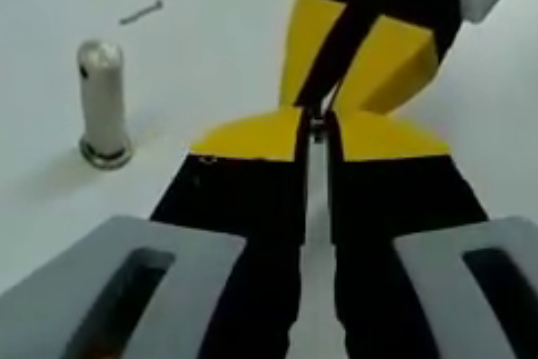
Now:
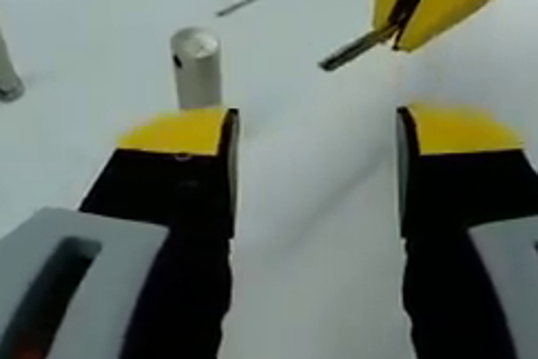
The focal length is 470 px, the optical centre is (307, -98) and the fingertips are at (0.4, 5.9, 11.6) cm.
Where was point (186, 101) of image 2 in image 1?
[89, 112]
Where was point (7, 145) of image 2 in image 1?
out of view
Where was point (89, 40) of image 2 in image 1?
out of view
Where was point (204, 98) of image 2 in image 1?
[109, 109]
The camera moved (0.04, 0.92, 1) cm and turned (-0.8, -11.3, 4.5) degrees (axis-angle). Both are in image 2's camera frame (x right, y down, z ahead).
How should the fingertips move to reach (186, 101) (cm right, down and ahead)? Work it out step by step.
Match in image 1: (89, 112)
Lens distortion: too large to triangulate
Estimated depth ≈ 17.4 cm
Right of the camera ≈ -4.9 cm
Down from the camera ≈ 8.1 cm
Offset = (right, down, depth) - fingertips = (-4.9, 8.1, 17.4) - (0.4, 5.9, 11.6) = (-5.3, 2.2, 5.8) cm
Would closing now pinch that exact spot? no
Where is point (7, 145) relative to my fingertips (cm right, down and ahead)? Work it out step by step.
Match in image 1: out of view, so can't triangulate
Estimated depth ≈ 16.6 cm
Right of the camera ≈ -14.2 cm
Down from the camera ≈ 11.4 cm
Offset = (right, down, depth) - fingertips = (-14.2, 11.4, 16.6) - (0.4, 5.9, 11.6) = (-14.6, 5.5, 5.0) cm
Would closing now pinch that exact spot? no
